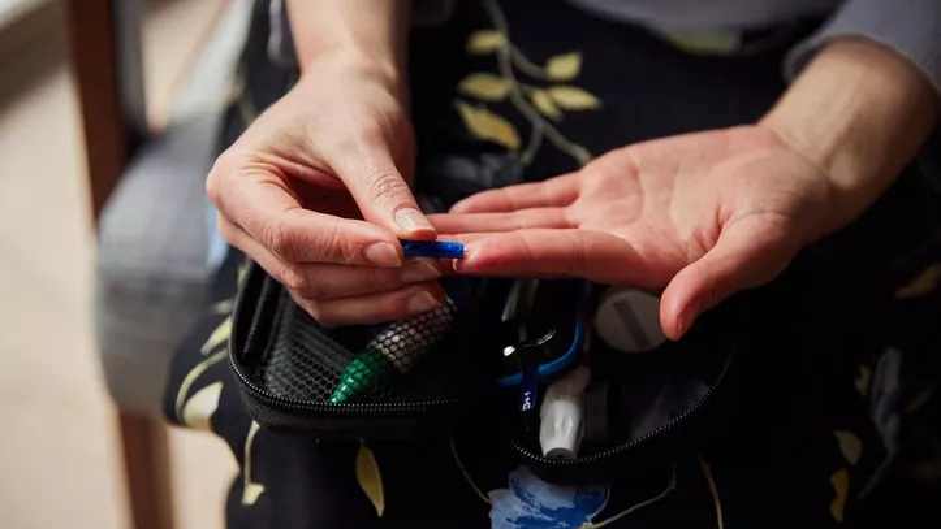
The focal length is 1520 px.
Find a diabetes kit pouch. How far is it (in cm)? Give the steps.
Position in the image: (467, 373)
Endpoints: (233, 358), (729, 389)
Size in pixels = √((729 − 233)² + (389 − 358)²) = 497 px
Actual size ≈ 21.5 cm
Distance = focal length × actual size ÷ size in pixels = 1520 × 21.5 ÷ 497 = 65.8 cm
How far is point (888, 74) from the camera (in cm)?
75.7
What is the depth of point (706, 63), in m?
0.83
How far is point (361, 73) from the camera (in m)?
0.73
